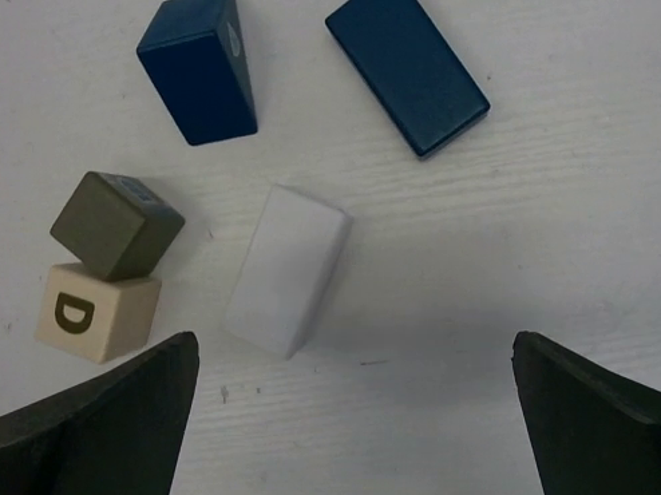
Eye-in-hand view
Q1. Estimate how far from the lens the white block at column 288, row 269 is. Give it in m.
A1. In camera coordinates, the white block at column 288, row 269 has a depth of 0.194 m.

Q2. Depth ordering question: the spot at column 256, row 388 in front of the spot at column 596, row 7 relative to the camera? Yes or no?
A2. No

Q3. Find the depth of the lettered cube at column 99, row 311. Give it in m.
A3. From the viewpoint of this photo, the lettered cube at column 99, row 311 is 0.191 m away.

Q4. what is distance between the lettered cube at column 99, row 311 and the spot at column 596, row 7
Give it in m.
A4. Measured in 3D, the distance from the lettered cube at column 99, row 311 to the spot at column 596, row 7 is 0.203 m.

Q5. what depth is the spot at column 510, row 423 at
Give it in m.
A5. The distance between the lens and the spot at column 510, row 423 is 0.191 m.

Q6. please estimate depth for the spot at column 414, row 161
Give it in m.
A6. In this image, the depth of the spot at column 414, row 161 is roughly 0.194 m.

Q7. What is the distance between the camera and the spot at column 452, row 317 (m)?
A7. In this image, the depth of the spot at column 452, row 317 is roughly 0.193 m.

Q8. Are the camera and the spot at column 477, row 398 separated by more than 0.1 m? Yes or no?
A8. Yes

